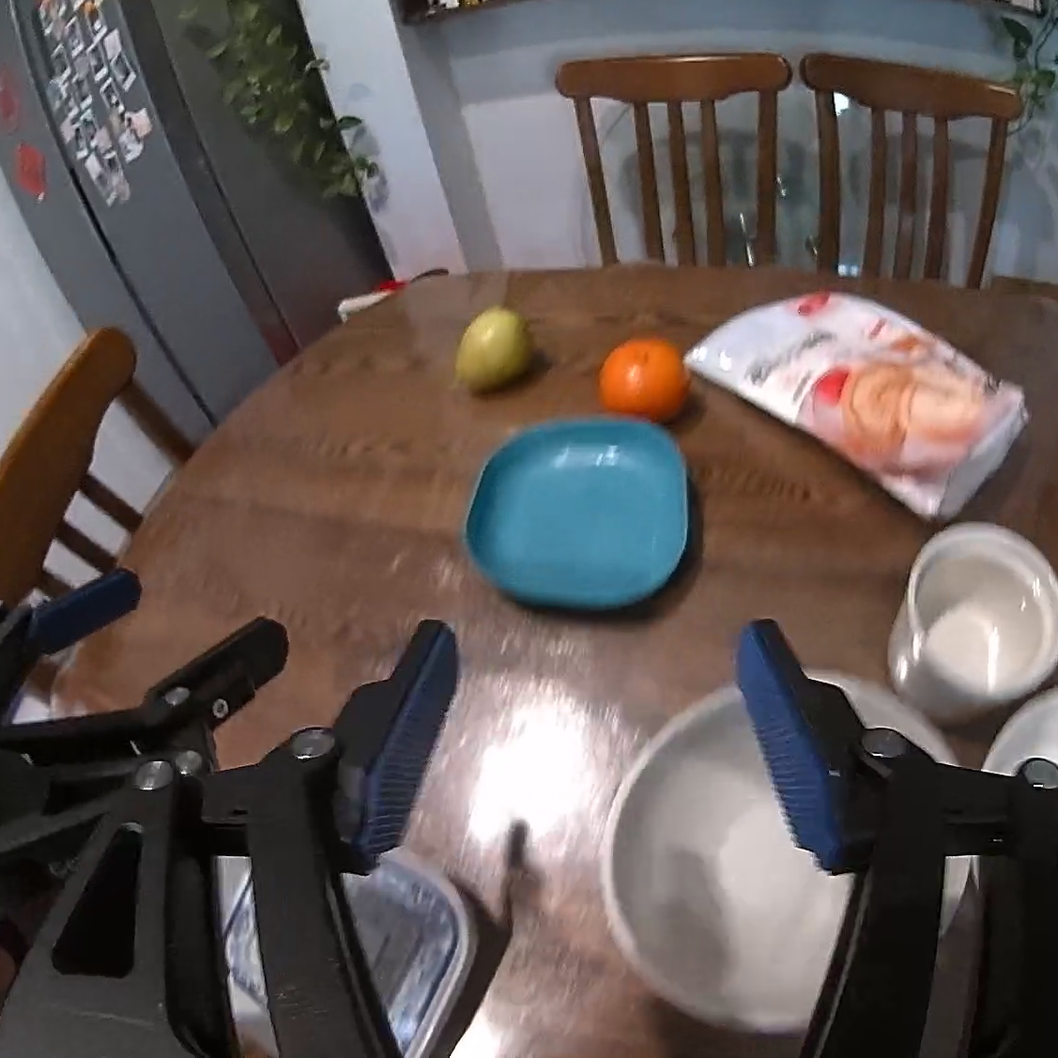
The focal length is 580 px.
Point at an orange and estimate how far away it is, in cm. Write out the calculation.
Position in the image: (644, 377)
Endpoints: (600, 368), (688, 387)
Apparent span = sqrt((688 - 600)**2 + (387 - 368)**2) = 90 px
Physical span ~ 6.0 cm
Distance = focal length * physical span / apparent span = 580 * 6.0 / 90 = 38.7 cm
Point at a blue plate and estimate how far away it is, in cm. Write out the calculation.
Position in the image: (576, 517)
Endpoints: (467, 513), (688, 513)
Apparent span = 688 - 467 = 221 px
Physical span ~ 13.1 cm
Distance = focal length * physical span / apparent span = 580 * 13.1 / 221 = 34.4 cm
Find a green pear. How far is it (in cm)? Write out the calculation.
Position in the image: (493, 352)
Endpoints: (462, 383), (525, 320)
Apparent span = sqrt((525 - 462)**2 + (383 - 320)**2) = 89 px
Physical span ~ 6.8 cm
Distance = focal length * physical span / apparent span = 580 * 6.8 / 89 = 44.3 cm
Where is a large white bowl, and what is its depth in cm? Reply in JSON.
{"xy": [723, 915], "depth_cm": 19.2}
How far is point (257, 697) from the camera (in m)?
0.299
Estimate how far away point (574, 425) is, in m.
0.378
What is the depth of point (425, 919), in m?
0.201
